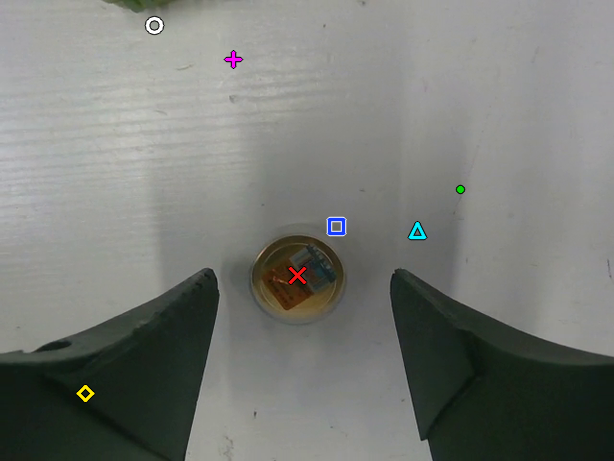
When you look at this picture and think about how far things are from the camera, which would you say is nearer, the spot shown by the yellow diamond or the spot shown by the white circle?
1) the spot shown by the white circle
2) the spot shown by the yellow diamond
2)
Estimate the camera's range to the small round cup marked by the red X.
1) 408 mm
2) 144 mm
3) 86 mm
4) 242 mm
2)
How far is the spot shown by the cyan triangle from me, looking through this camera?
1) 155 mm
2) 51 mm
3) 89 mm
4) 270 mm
1)
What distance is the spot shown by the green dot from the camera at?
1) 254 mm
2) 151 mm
2)
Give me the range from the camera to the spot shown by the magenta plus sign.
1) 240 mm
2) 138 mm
2)
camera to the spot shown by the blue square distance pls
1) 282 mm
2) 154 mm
2)
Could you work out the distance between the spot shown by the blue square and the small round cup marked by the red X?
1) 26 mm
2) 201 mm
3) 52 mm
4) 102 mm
1)
